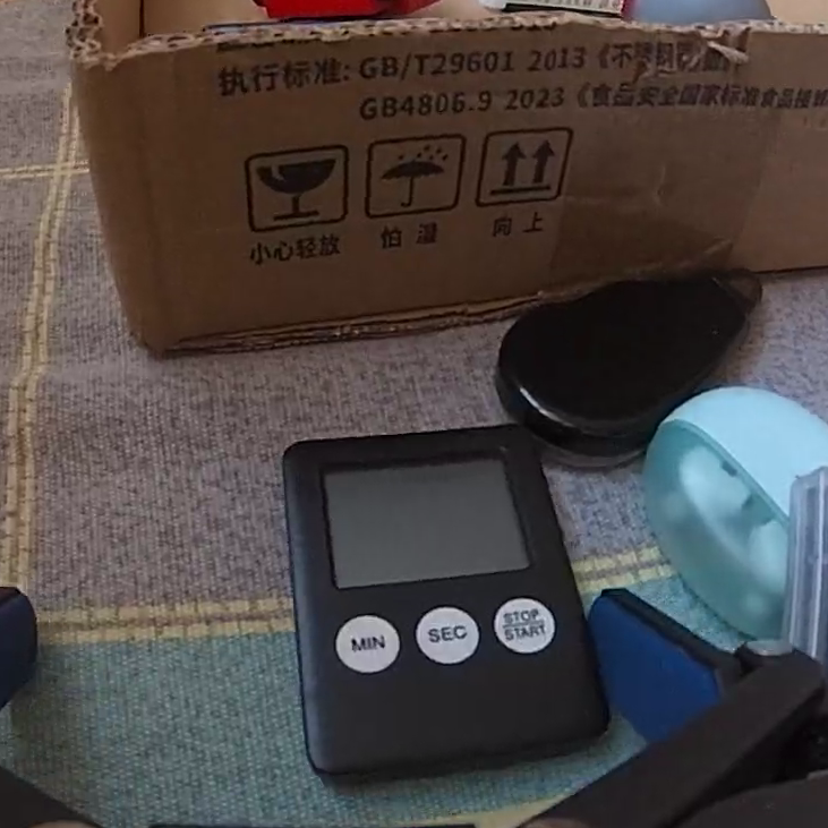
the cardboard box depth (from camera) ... 16.4 centimeters.
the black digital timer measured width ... 5.2 centimeters.
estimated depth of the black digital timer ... 14.1 centimeters.
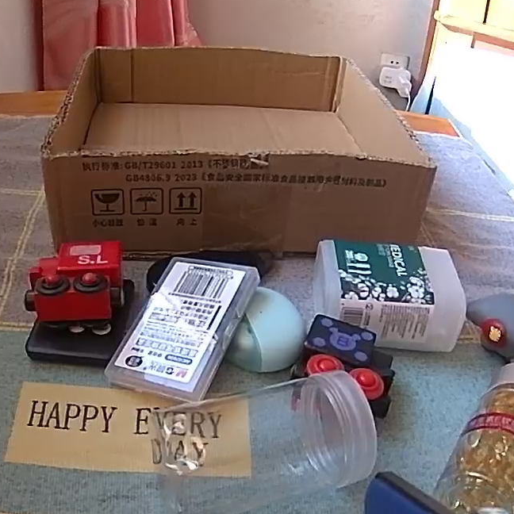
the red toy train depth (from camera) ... 31.1 centimeters.
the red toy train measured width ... 5.0 centimeters.
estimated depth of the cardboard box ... 34.7 centimeters.
